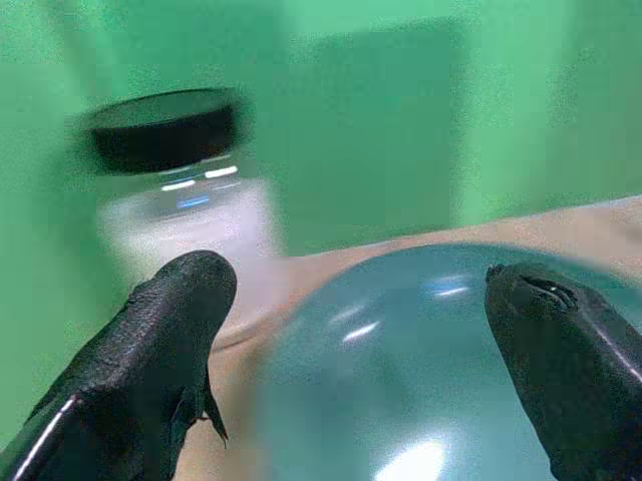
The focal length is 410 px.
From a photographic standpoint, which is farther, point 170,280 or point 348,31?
point 348,31

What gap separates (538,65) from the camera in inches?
13.27

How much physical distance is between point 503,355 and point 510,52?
12.37 inches

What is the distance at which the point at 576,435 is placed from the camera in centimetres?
6.9

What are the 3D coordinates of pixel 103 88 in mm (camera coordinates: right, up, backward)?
(-163, 112, -300)

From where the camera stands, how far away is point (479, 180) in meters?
0.386

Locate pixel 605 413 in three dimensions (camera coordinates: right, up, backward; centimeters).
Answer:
(4.3, -2.7, -6.3)

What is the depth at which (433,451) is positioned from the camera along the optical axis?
0.194 meters

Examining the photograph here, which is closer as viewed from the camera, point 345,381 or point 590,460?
point 590,460

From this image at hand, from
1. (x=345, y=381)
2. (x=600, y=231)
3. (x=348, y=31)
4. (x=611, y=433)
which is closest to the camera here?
(x=611, y=433)

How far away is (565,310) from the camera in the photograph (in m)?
0.072

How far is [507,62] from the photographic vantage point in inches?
13.06

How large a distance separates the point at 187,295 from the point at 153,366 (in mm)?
15

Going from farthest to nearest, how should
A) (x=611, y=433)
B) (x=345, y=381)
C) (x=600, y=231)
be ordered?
1. (x=600, y=231)
2. (x=345, y=381)
3. (x=611, y=433)

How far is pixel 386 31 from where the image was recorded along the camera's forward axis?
0.307 m

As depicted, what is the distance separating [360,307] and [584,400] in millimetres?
204

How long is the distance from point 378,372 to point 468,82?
24.5 cm

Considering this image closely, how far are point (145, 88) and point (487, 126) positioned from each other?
11.10 inches

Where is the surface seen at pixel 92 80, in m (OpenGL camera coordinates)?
(-0.169, 0.116, -0.297)

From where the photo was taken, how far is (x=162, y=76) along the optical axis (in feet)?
0.989

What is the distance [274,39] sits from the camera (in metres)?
0.299

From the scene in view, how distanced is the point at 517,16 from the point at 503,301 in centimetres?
31.0
